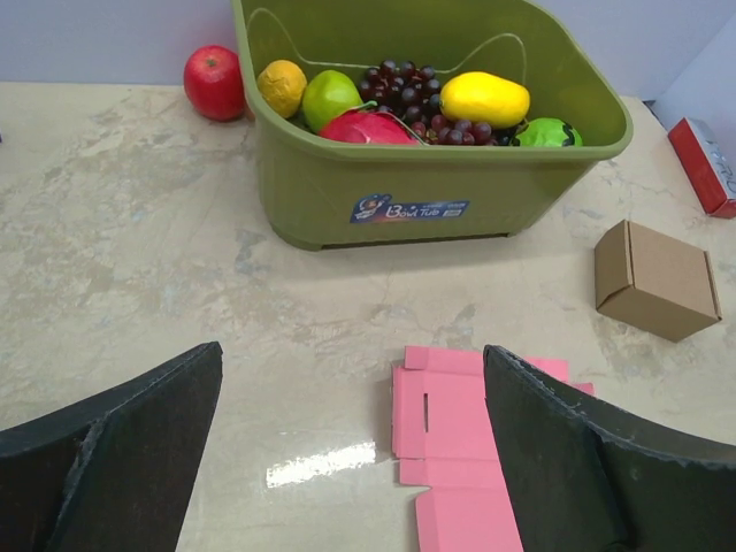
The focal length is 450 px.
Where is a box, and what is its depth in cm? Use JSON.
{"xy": [656, 286], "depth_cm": 48.6}
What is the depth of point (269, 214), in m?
0.442
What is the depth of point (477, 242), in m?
0.540
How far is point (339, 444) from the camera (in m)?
0.381
